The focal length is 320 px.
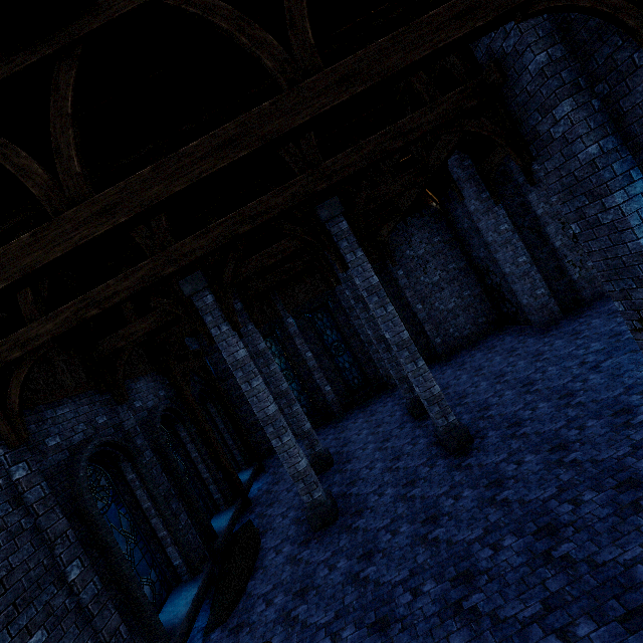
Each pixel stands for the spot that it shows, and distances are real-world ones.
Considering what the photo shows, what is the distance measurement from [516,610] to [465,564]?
1029 mm

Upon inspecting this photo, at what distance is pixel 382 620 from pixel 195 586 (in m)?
4.86

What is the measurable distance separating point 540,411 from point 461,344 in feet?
27.5

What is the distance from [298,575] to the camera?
7043mm

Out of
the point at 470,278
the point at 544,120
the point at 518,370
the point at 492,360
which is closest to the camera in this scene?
the point at 544,120

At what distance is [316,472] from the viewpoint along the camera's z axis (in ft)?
36.7

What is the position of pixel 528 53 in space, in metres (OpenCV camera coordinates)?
(3.11, -4.01, 4.82)

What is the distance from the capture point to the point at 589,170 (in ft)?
16.0

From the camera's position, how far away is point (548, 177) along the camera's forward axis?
5.59 metres

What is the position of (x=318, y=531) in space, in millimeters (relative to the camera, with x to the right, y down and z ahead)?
(-64, 5324, 8133)

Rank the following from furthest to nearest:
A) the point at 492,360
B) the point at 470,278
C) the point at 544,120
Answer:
the point at 470,278 > the point at 492,360 > the point at 544,120

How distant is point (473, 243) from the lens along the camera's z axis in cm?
1522

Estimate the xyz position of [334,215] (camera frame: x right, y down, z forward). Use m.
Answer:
(0.32, -2.73, 8.29)

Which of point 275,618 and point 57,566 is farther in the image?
point 275,618

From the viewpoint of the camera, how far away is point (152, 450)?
353 inches

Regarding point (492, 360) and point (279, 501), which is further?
point (492, 360)

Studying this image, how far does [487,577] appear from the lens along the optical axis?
487 cm

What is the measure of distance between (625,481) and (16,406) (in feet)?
33.7

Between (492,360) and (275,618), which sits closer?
(275,618)

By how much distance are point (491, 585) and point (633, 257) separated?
5375 millimetres

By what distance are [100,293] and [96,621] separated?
18.2 feet

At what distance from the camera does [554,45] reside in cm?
473

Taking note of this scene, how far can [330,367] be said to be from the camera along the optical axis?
16375mm
